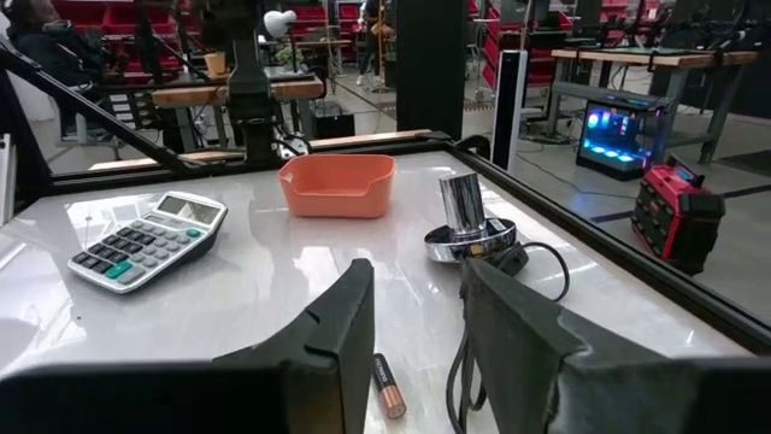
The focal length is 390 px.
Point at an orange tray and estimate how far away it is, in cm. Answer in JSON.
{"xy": [337, 182], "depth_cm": 60.2}
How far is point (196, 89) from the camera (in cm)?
194.4
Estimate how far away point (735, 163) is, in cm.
316.7
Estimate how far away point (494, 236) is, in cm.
39.0
